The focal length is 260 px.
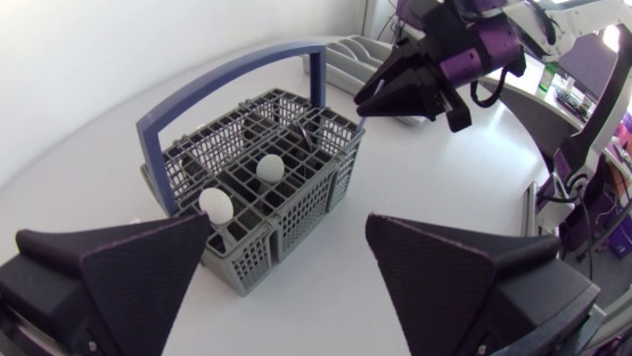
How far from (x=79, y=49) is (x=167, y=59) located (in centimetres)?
26.0

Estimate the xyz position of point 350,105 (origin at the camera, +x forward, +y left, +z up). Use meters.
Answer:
(0.546, -0.077, 0.156)

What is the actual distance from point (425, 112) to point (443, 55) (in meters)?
0.060

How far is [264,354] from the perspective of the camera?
0.226 meters

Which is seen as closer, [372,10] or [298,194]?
[298,194]

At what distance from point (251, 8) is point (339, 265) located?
0.784 metres

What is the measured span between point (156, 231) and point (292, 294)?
0.246 meters

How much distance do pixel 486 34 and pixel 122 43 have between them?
698mm

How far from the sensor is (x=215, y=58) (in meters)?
0.685

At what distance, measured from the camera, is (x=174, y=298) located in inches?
2.80

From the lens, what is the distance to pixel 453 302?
55 mm

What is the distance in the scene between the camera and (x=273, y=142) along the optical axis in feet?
0.898

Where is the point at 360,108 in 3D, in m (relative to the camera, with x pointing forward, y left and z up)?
(0.266, -0.048, 0.073)

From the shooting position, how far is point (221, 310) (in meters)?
0.252

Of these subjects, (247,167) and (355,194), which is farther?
(355,194)

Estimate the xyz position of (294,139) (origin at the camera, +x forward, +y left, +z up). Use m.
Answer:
(0.281, 0.024, 0.042)

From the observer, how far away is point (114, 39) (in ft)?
1.309

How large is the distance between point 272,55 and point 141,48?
52.5cm

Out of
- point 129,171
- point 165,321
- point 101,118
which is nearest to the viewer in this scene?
point 165,321

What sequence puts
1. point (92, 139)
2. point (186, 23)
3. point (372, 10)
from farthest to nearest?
point (372, 10) > point (186, 23) > point (92, 139)

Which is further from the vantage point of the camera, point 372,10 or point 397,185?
point 372,10

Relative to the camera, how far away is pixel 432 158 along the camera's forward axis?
1.499ft

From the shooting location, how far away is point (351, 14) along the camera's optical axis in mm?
1161
